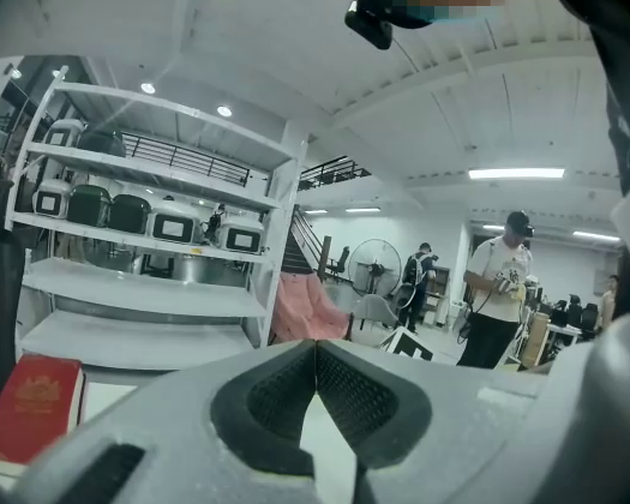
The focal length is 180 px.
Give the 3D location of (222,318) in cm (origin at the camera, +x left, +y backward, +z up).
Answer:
(99.4, -176.6, -71.9)

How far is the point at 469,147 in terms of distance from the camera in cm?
183.5

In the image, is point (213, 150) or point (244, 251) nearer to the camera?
point (244, 251)

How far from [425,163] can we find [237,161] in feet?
9.650

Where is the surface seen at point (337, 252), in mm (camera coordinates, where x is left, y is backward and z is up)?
(-775, -6118, -20)

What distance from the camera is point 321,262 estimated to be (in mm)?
4976

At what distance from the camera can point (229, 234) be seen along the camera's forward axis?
116.9 cm

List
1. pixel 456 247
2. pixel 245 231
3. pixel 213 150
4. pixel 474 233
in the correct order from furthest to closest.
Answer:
pixel 474 233
pixel 456 247
pixel 213 150
pixel 245 231

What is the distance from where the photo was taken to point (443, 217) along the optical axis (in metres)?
3.835

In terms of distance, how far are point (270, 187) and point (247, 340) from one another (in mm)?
1571

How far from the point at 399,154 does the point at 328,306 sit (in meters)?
2.636

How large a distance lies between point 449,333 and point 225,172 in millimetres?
8486

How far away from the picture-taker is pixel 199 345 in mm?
1331

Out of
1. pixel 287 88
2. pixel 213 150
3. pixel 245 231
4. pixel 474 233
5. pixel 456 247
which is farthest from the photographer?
pixel 474 233

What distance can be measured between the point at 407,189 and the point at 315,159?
3.853 m

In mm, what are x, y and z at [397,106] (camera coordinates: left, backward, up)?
(-954, -1647, 1684)

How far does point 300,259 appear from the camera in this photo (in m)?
5.553

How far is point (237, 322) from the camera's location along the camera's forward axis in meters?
1.859

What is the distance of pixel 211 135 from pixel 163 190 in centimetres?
68.0

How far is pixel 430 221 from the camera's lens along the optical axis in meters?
4.066

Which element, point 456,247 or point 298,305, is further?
point 456,247

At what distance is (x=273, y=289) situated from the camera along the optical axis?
138.1 centimetres

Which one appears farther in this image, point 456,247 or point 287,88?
point 456,247
